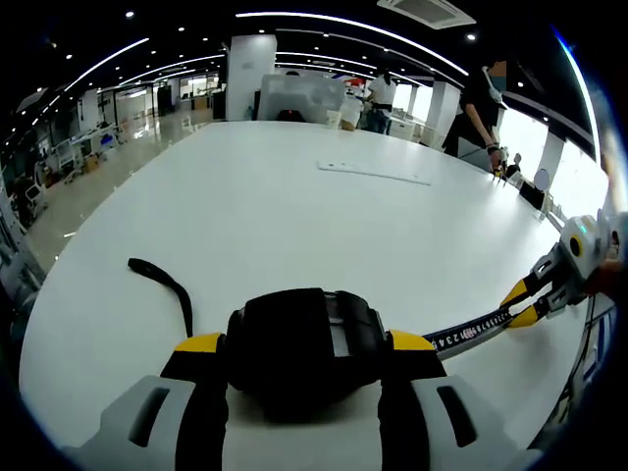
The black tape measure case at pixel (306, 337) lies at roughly 7 centimeters from the camera.
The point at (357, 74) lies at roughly 471 centimeters from the camera.
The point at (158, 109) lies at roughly 345 centimeters from the camera.
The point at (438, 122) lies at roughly 425 centimeters from the camera.
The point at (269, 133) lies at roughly 64 centimeters from the camera.
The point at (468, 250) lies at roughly 27 centimeters from the camera.
